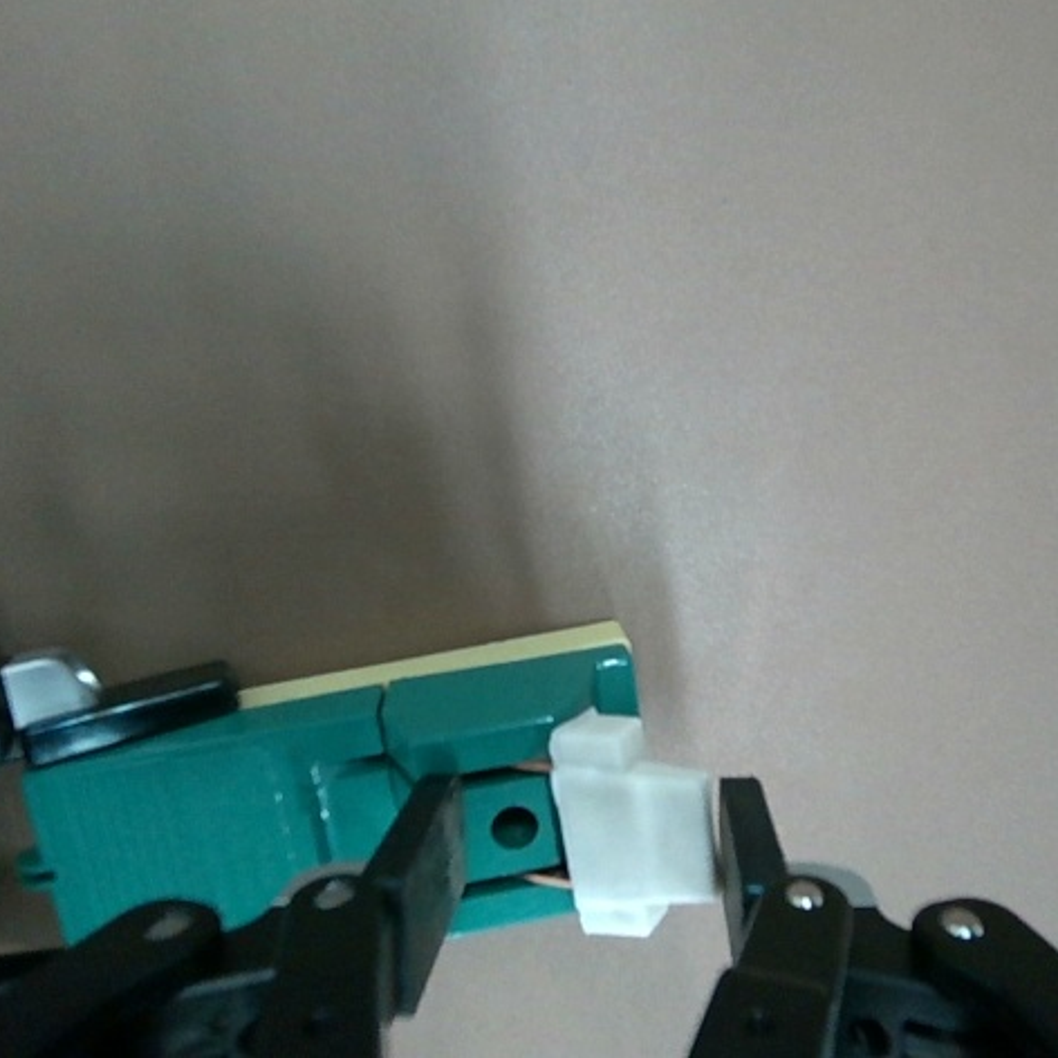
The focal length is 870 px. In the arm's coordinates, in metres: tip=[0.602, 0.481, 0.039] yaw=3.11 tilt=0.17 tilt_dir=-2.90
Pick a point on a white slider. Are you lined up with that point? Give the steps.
White slider: at (633, 848)
Going straight down, the gripper lands at: (580, 839)
Offset right in the picture ≈ 0.009 m
Offset up in the picture ≈ 0.001 m
Picture right, in the arm's axes = (cos(yaw), sin(yaw)) = (cos(3.11), sin(3.11)) = (-1.000, 0.032)
Picture up, in the arm's axes = (-sin(yaw), cos(yaw)) = (-0.032, -1.000)
Move = offset right × picture right + offset up × picture up = 0.009 × (-1.000, 0.032) + 0.001 × (-0.032, -1.000) = (-0.009, -0.001) m
Goal = tip + move = (0.602, 0.481) + (-0.009, -0.001) = (0.593, 0.480) m
Distance to move = √((-0.009)² + (-0.001)²) = 0.009 m
Lined up (within 0.02 m)? 0.009 < 0.02, so yes
